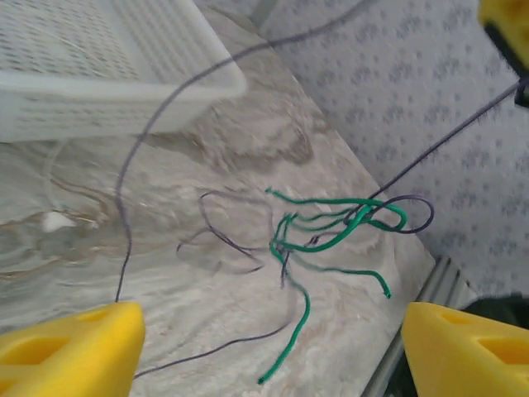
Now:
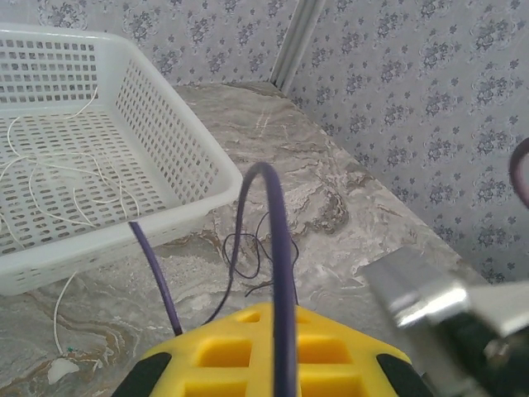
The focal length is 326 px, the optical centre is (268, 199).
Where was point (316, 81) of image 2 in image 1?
[293, 29]
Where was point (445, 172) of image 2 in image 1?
[393, 135]
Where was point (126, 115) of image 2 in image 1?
[113, 0]
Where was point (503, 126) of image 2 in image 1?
[449, 101]
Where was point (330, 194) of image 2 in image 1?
[298, 132]
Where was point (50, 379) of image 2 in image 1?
[47, 228]
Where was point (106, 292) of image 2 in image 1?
[97, 164]
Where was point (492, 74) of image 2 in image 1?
[450, 54]
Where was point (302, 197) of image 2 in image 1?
[275, 128]
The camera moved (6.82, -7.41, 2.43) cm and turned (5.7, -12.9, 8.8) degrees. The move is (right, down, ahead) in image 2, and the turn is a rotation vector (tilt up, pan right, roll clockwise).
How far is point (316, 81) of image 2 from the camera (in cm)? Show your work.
Match in image 1: (293, 29)
Lens distortion: small
Without the rotation = (293, 29) rotated by (-5.7, 12.9, -8.8) degrees = (342, 56)
Parallax in x = 342 - 316 = 26 px
Pixels from centre = 342 - 268 = 74 px
Depth = (focal length * move right - pixels from centre * move ahead) / parallax = (326 * 6.82 - 74 * 2.43) / 26 = (2223.32 - 179.82) / 26 = 2043.5 / 26 = 78.6 cm
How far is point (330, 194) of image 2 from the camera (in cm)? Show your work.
Match in image 1: (298, 132)
Lens distortion: small
Without the rotation = (298, 132) rotated by (-5.7, 12.9, -8.8) degrees = (365, 153)
Parallax in y = 153 - 194 = -41 px
Pixels from centre = 153 - 199 = -46 px
Depth = (focal length * move down - pixels from centre * move ahead) / parallax = (326 * (-7.41) - (-46) * 2.43) / (-41) = (-2415.66 - (-111.78)) / (-41) = -2303.88 / (-41) = 56.2 cm
